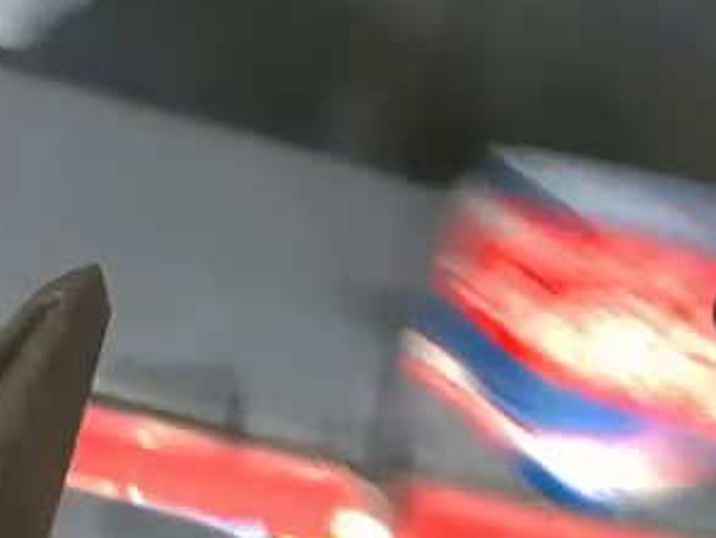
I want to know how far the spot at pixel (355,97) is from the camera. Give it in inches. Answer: 16.1 inches
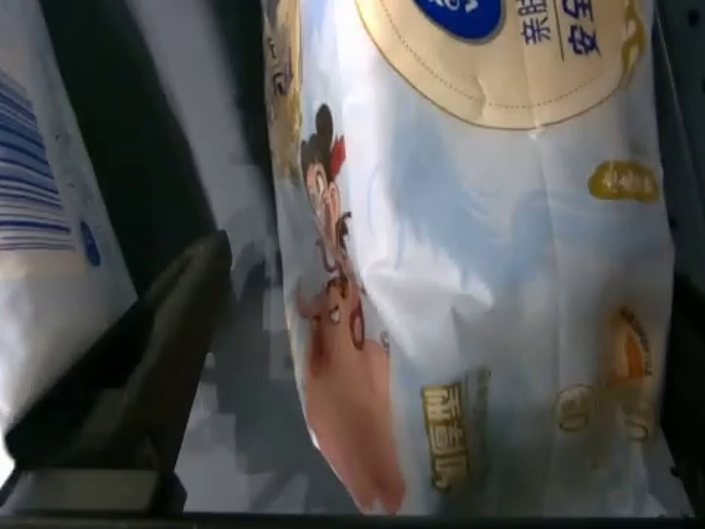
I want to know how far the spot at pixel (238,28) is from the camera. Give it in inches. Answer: 7.1 inches
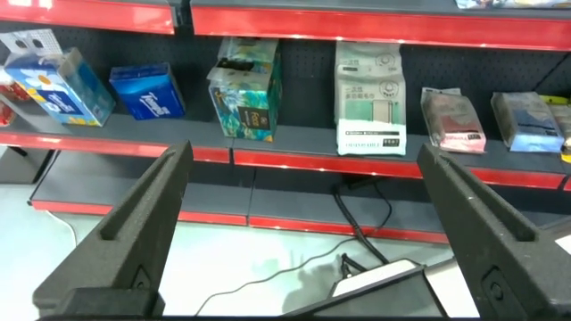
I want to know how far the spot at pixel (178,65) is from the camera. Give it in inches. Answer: 37.0 inches
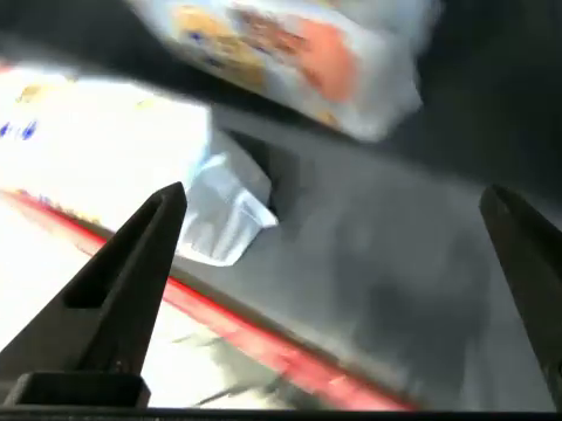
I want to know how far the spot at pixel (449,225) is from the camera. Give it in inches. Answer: 9.7 inches
